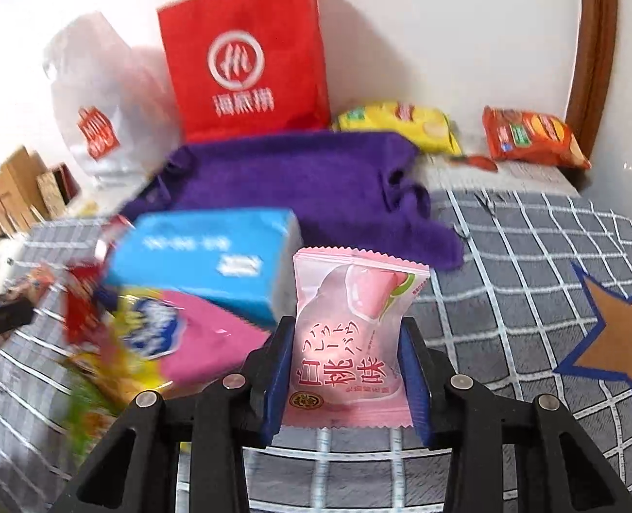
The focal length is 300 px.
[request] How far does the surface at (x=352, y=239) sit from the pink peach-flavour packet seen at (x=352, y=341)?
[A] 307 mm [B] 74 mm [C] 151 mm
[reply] C
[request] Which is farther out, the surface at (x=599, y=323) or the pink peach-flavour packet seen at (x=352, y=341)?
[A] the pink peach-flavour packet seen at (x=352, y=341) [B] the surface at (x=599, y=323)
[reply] B
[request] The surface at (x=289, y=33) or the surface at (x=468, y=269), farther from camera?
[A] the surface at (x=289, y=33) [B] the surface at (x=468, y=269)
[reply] A
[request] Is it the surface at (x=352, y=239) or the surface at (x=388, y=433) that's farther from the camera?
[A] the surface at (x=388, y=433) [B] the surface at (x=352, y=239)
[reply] B
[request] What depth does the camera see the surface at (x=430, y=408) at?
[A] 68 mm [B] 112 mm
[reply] A
